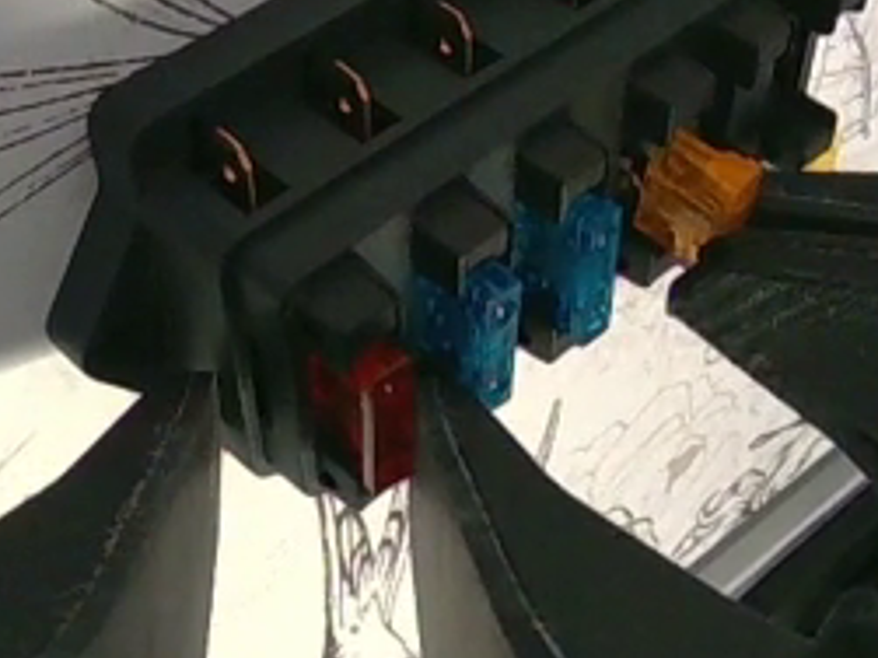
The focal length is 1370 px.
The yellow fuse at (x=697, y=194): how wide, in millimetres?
12 millimetres.
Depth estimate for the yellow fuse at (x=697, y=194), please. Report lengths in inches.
6.0 inches.
